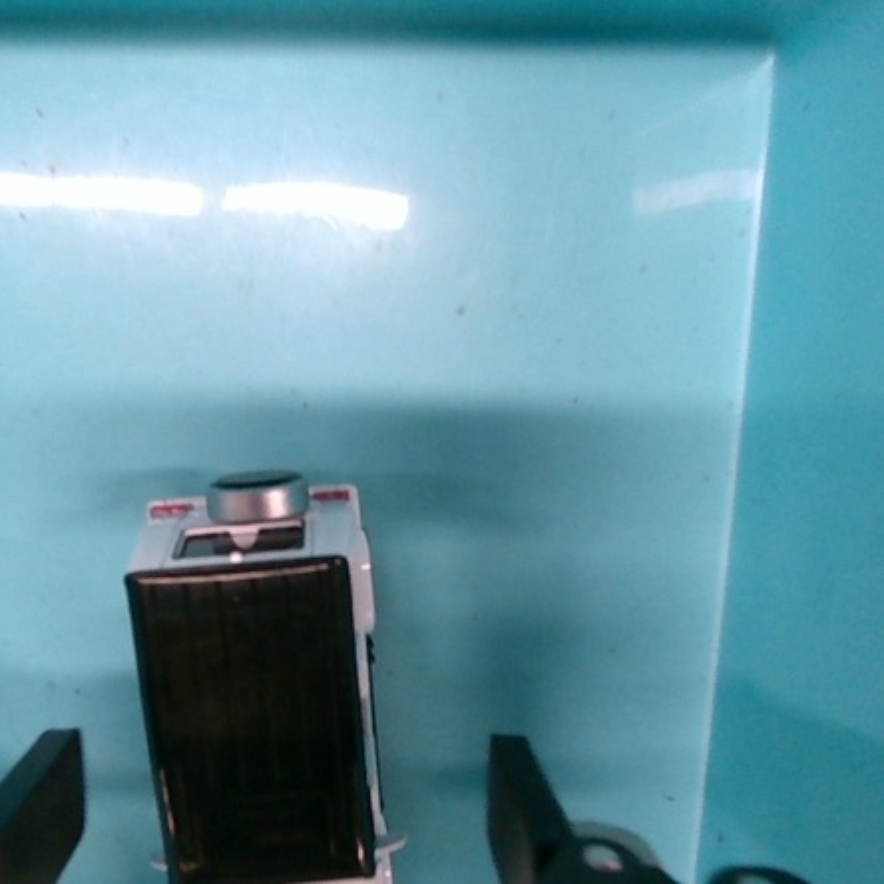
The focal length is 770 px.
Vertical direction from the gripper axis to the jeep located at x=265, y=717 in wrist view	up
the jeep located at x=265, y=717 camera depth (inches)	5.9
